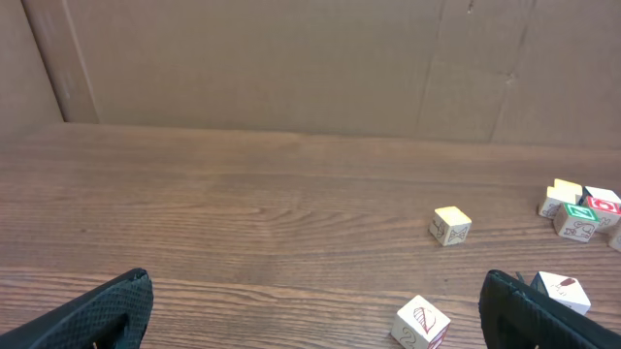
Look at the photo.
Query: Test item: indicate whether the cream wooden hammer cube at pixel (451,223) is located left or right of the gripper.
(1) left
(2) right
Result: 2
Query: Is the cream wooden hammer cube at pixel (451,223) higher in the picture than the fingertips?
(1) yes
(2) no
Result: 1
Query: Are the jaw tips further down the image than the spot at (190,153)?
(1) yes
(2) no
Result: 1
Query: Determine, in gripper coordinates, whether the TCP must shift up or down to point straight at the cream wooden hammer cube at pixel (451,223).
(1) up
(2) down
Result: 2
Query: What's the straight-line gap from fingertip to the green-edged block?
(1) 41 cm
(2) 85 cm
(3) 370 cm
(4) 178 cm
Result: 1
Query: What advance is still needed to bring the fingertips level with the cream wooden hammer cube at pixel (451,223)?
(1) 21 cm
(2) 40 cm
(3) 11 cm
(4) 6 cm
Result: 1
